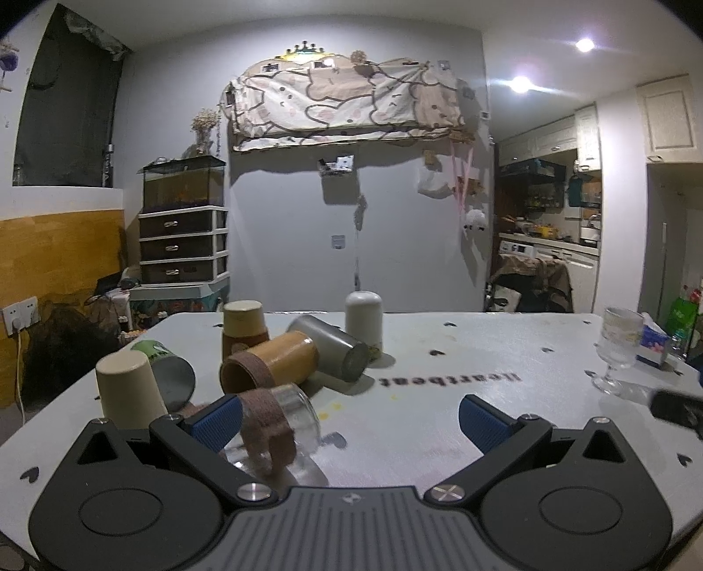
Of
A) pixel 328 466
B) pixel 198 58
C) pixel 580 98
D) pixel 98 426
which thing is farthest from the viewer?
pixel 580 98

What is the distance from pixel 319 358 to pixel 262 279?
98.7 cm

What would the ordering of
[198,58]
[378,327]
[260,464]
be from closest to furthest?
1. [260,464]
2. [378,327]
3. [198,58]

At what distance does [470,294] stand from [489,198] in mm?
433

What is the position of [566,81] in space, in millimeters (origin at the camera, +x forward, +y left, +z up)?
(1263, -1322, 1464)

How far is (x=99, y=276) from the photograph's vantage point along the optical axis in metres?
1.064

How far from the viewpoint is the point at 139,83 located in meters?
1.019

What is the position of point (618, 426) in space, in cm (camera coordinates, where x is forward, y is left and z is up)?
(29.6, -34.1, -13.5)

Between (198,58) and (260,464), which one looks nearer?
(260,464)

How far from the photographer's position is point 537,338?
60.5 centimetres

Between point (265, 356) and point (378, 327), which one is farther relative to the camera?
point (378, 327)

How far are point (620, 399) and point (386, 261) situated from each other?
1076 mm

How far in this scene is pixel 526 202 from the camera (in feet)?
10.510

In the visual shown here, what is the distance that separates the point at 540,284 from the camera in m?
1.325

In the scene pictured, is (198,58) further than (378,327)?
Yes

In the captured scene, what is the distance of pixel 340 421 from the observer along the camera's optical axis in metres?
0.358

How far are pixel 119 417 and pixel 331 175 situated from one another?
120.1 centimetres

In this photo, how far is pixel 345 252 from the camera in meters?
1.321

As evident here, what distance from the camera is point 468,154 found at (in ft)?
3.874

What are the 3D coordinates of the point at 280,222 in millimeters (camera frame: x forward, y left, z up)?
(1276, 286, 399)

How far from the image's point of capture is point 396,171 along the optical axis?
4.009ft

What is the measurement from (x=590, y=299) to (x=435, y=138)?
5.141ft

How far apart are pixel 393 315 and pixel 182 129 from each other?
123.2 cm
